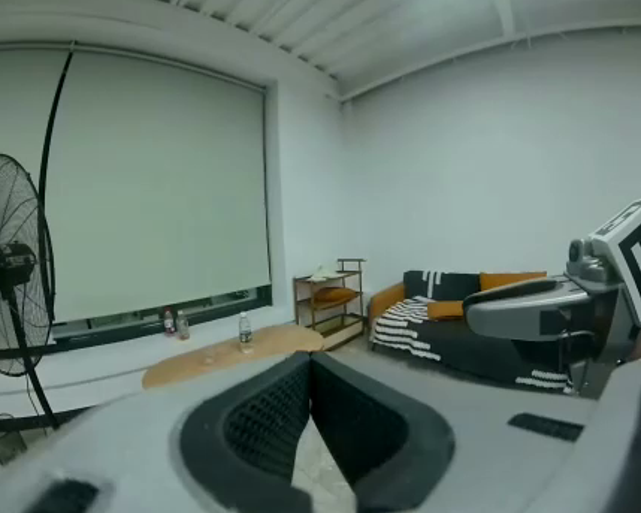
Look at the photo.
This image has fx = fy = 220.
Q: Seen from the camera, which is farther off, the spot at column 229, row 94 or the spot at column 156, row 75? Reply in plain English.
A: It's the spot at column 229, row 94.
Q: ok so the spot at column 162, row 225 and the spot at column 383, row 100, which one is further away from the camera in this shot
Reply in plain English.
A: That would be the spot at column 383, row 100.
Q: At what distance from the camera does the spot at column 250, row 117 appear (meters)? Reply in plain English.
A: Looks like 1.88 m.
Q: Depth to the spot at column 220, row 103, please. (Unit: meters) Reply in plain English.
A: Approximately 1.65 m.
Q: what depth is the spot at column 304, row 169 at
(Unit: meters) Reply in plain English.
A: 2.13 m, roughly.
